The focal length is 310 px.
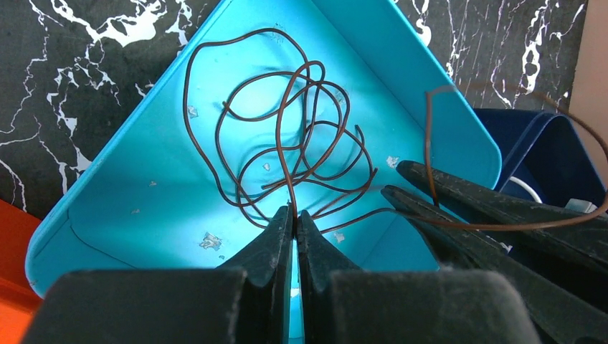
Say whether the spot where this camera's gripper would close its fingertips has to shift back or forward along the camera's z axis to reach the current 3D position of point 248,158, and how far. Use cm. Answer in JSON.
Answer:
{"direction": "forward", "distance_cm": 3.6}

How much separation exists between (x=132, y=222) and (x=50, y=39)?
0.095m

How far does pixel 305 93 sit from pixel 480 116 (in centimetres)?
14.7

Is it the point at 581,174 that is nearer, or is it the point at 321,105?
the point at 321,105

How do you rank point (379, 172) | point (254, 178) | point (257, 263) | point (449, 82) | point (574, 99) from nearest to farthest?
point (257, 263), point (449, 82), point (254, 178), point (379, 172), point (574, 99)

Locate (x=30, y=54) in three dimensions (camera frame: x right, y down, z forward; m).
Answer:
(-0.122, -0.055, 0.139)

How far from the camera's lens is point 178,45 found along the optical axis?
0.161 m

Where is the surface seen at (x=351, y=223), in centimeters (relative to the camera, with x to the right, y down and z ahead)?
(3.9, 3.6, 22.5)

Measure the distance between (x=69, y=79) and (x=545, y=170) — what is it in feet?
1.171

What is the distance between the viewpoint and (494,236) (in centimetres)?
12.6

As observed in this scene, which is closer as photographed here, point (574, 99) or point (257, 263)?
point (257, 263)

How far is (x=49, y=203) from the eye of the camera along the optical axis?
153 mm

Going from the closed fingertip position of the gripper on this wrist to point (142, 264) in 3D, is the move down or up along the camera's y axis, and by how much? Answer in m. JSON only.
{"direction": "down", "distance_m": 0.033}

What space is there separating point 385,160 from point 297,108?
7.8 centimetres

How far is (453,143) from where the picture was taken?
0.212 m

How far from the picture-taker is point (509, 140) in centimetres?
20.6

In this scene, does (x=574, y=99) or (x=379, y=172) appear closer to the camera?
(x=379, y=172)

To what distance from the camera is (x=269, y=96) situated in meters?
0.182

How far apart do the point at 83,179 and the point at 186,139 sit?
2.61 inches

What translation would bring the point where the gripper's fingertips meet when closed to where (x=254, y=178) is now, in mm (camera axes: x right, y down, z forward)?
(-24, -16, 40)

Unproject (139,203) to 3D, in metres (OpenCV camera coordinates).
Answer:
(-0.086, 0.016, 0.167)

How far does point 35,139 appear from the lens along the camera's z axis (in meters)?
0.146

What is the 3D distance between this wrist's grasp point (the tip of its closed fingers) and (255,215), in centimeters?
5.2

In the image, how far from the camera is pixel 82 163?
155mm

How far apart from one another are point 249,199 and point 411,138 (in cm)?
12.6

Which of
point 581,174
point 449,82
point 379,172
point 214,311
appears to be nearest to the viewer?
point 214,311

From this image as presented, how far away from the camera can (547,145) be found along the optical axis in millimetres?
243
